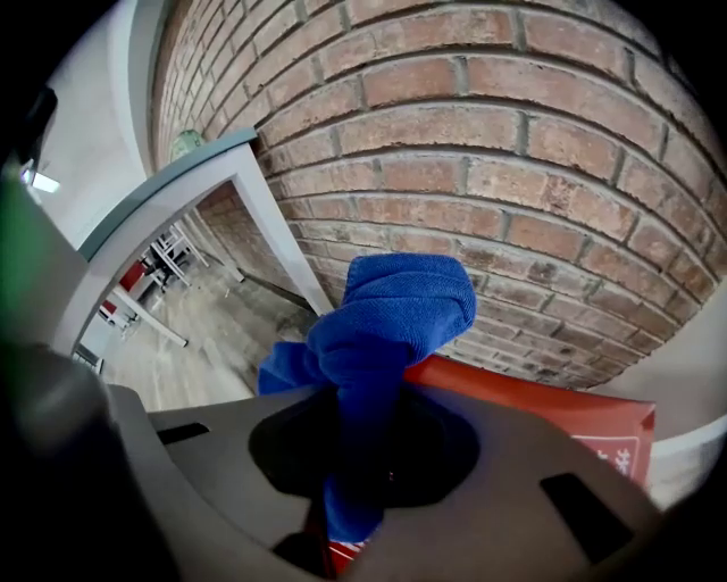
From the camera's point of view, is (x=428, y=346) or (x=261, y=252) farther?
(x=261, y=252)

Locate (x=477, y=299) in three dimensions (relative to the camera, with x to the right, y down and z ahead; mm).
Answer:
(219, 13, 302)

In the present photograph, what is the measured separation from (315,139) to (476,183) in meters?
0.255

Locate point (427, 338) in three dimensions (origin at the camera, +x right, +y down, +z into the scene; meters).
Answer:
(0.032, 0.024, 0.085)

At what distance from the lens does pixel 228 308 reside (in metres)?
1.097

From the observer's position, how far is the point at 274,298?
1.067 metres

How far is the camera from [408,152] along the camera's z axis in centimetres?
18.4

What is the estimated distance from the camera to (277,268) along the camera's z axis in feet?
2.499

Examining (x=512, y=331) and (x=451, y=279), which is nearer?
(x=451, y=279)

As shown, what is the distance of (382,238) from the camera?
31.9 centimetres

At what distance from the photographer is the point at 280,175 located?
0.315m

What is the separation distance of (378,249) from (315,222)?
0.560 ft

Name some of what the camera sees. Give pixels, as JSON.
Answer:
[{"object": "red box", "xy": [545, 405]}, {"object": "cloth", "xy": [393, 318]}]

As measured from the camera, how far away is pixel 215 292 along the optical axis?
1283mm

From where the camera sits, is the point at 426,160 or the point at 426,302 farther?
the point at 426,160

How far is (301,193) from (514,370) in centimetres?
74.1

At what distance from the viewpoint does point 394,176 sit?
21.9 centimetres

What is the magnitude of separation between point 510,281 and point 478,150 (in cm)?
20.4
